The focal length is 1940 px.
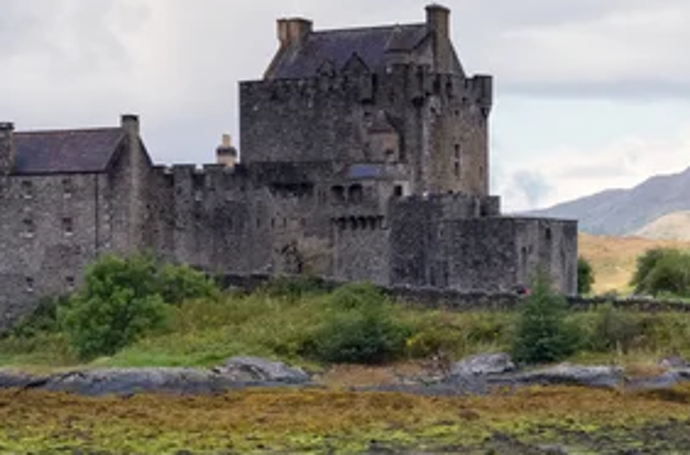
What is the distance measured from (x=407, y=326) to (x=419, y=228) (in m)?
8.64

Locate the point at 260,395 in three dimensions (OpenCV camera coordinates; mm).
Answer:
(-2501, 4980, 57981)

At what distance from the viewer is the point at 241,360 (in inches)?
2567

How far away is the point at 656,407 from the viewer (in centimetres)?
5651

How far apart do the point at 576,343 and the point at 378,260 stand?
589 inches

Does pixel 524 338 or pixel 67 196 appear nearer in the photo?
pixel 524 338

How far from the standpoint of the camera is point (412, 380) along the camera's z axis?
208ft

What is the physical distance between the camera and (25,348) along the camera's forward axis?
77.4 meters

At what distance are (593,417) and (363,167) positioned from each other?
1035 inches

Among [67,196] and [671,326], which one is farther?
[67,196]

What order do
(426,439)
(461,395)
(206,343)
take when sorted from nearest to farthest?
(426,439) < (461,395) < (206,343)

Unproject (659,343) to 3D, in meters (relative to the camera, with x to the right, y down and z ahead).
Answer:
(10.74, 3.97, 65.93)

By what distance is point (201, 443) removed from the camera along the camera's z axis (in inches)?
1937

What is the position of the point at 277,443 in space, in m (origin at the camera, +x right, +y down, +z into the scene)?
(-1.70, 5.48, 49.32)

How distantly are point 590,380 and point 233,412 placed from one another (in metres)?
12.1

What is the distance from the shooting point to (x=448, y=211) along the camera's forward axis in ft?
250

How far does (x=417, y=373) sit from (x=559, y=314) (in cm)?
518

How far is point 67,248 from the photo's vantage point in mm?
80883

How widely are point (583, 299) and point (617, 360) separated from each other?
767 cm

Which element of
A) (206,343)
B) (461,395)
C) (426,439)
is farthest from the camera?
(206,343)

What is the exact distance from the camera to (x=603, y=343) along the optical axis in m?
66.4

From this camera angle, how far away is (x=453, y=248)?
75775 mm
